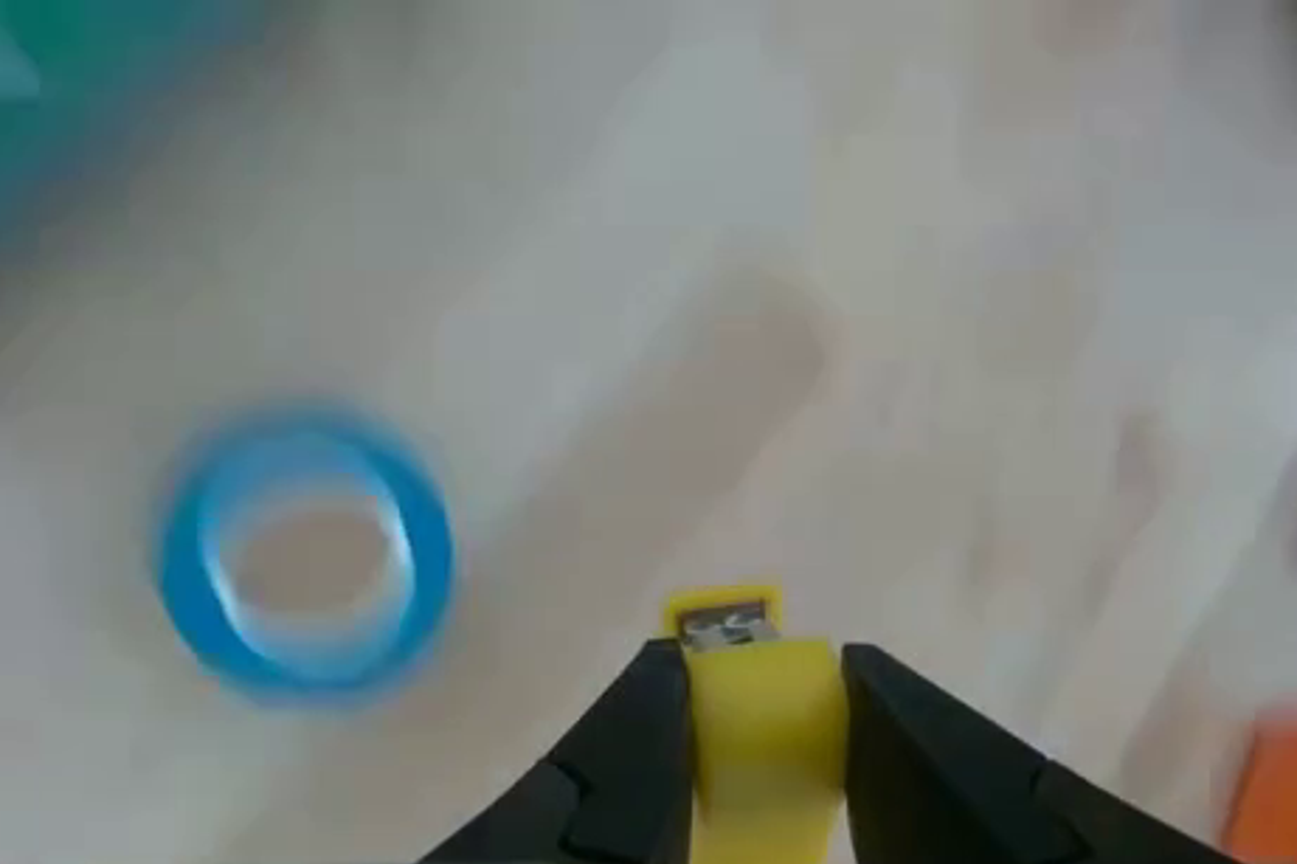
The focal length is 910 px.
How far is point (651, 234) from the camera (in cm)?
25.9
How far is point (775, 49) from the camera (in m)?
0.275
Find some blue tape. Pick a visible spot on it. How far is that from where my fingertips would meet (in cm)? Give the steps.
Where the fingertips would meet: at (761, 675), depth: about 11.0 cm
Blue tape: at (291, 448), depth: about 19.9 cm
Forward = object depth - fingertip depth = 19.9 - 11.0 = 8.9 cm
Right of the fingertips: about -9.4 cm
Down from the fingertips: about -3.4 cm
Total distance = sqrt(forward^2 + right^2 + down^2) = sqrt(8.9^2 + (-9.4)^2 + (-3.4)^2) = 13.4 cm
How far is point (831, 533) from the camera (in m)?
0.283
